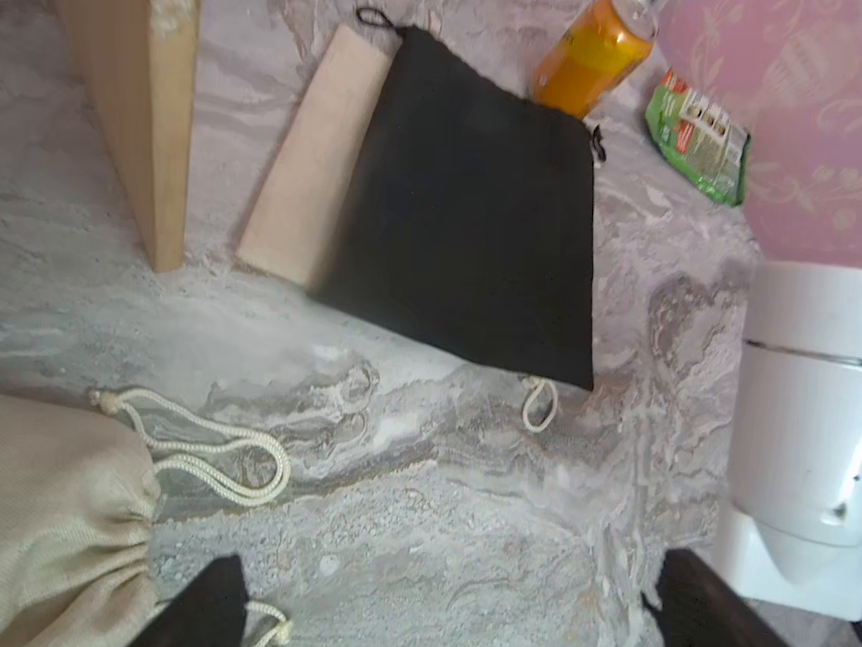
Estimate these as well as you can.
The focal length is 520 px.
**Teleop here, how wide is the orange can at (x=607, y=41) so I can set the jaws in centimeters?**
About 6.1 cm

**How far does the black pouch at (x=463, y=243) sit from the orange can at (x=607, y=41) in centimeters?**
About 20.0 cm

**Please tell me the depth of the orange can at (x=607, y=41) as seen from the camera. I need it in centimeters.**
About 42.5 cm

